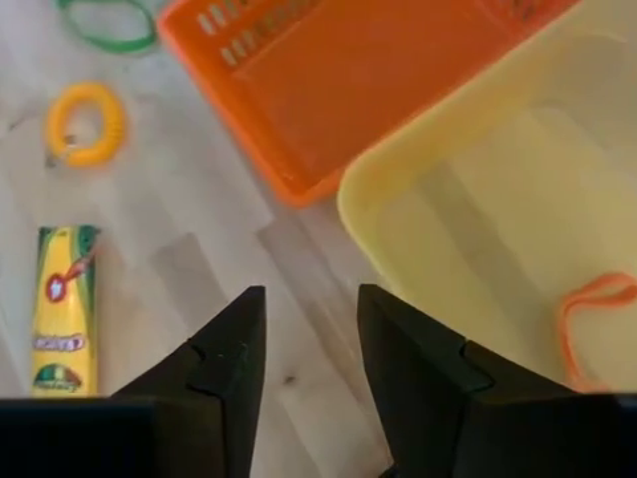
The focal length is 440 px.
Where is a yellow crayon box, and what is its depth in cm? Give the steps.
Pixel: (64, 314)
Edges: (35, 310), (95, 311)
Span in the image = √((95 − 35)² + (311 − 310)²) = 60 px
Actual span ≈ 3.1 cm
Distance = focal length × actual span ÷ span in the image = 440 × 3.1 ÷ 60 = 22.7 cm
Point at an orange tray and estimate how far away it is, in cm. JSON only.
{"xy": [317, 71], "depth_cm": 22.9}
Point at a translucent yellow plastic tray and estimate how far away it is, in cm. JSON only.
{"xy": [530, 191], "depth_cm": 20.1}
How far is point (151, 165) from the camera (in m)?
0.25
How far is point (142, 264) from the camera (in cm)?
24.2
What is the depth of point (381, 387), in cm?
9.0
